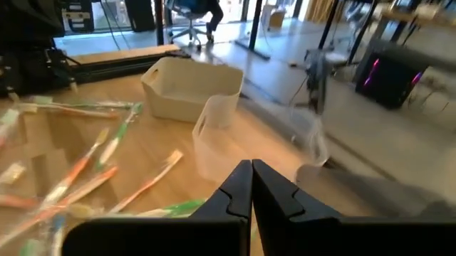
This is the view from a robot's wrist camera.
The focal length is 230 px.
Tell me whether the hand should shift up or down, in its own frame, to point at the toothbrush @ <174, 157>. Down.
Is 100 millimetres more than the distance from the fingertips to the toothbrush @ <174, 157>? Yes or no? No.
